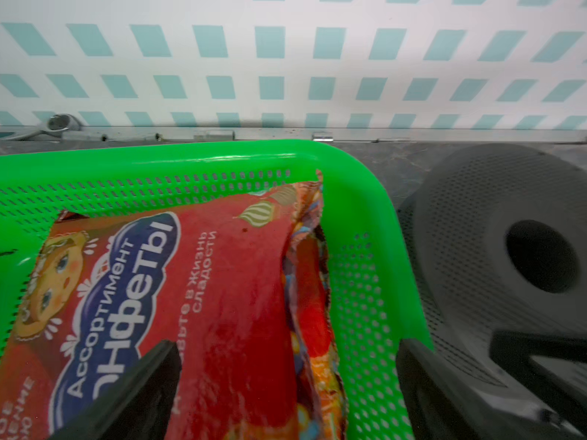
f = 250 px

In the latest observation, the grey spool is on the right.
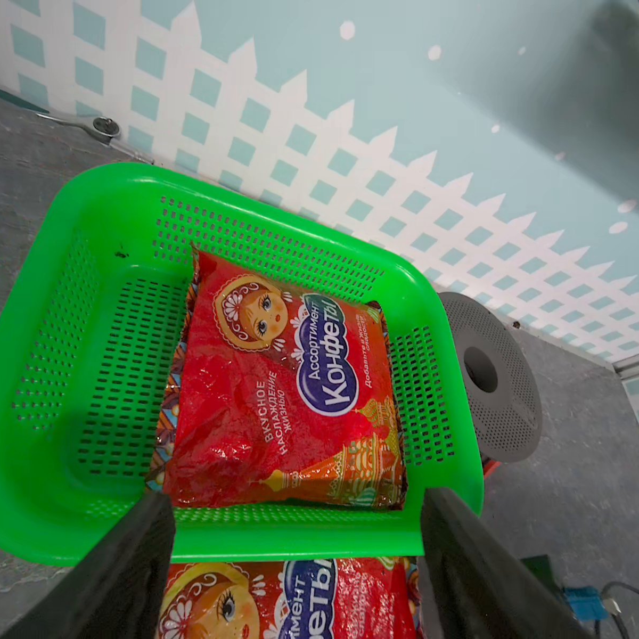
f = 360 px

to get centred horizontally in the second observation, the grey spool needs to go left.
